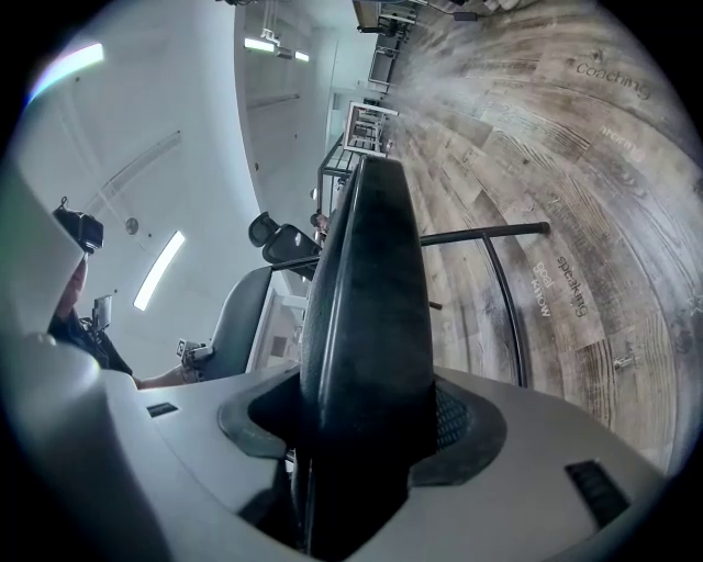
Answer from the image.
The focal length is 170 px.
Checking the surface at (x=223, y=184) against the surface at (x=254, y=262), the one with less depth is the surface at (x=223, y=184).
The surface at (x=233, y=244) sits 360 cm from the camera.
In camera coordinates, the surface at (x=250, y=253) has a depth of 395 cm.
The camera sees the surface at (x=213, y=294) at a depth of 390 cm.
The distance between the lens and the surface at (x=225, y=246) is 363 cm.
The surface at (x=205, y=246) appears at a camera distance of 327 cm.
